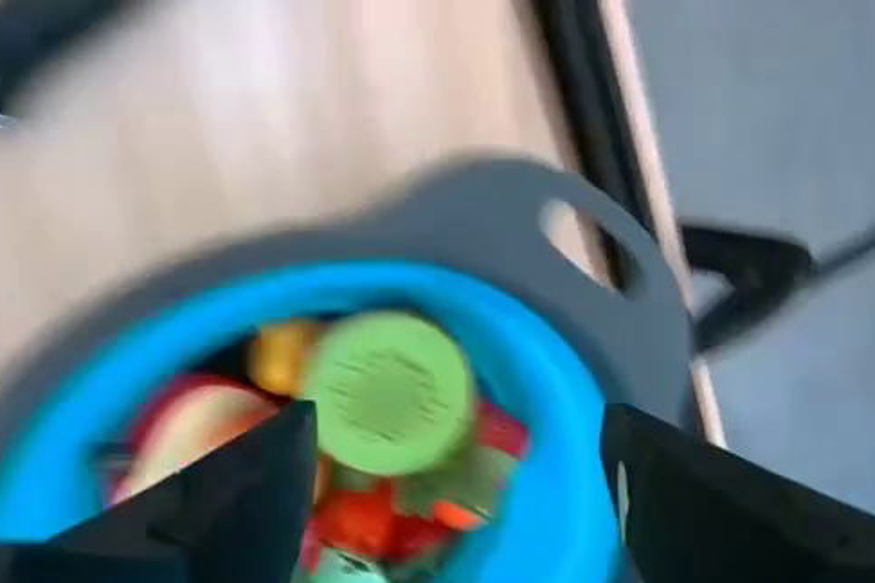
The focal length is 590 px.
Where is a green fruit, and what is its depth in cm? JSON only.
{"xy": [386, 391], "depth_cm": 15.9}
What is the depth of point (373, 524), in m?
0.195
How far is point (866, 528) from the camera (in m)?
0.062
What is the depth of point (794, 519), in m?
0.063
